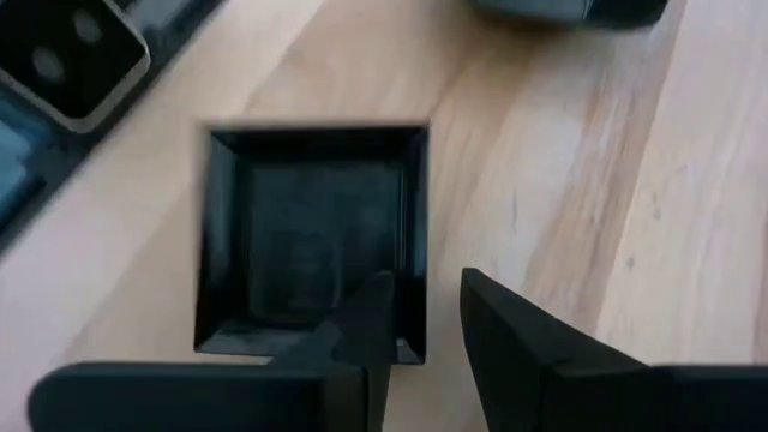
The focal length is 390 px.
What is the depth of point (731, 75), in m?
0.138
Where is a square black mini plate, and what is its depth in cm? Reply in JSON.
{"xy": [316, 192], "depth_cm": 12.6}
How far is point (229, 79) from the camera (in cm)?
15.6
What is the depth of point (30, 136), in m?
0.142
